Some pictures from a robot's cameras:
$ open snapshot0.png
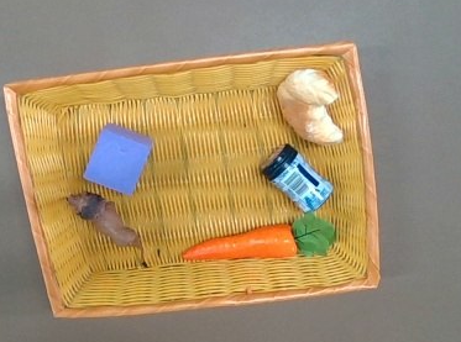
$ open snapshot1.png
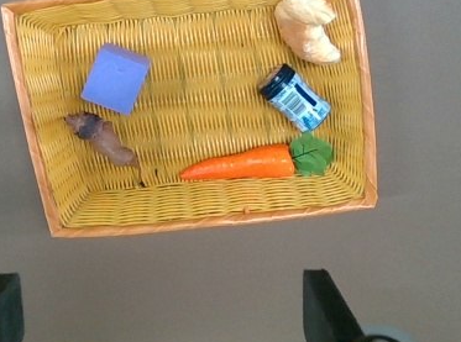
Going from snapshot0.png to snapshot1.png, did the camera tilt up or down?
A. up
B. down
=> B.
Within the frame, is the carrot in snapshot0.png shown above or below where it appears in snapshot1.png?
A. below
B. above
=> A.
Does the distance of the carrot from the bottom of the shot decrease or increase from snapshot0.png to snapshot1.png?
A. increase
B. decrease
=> A.
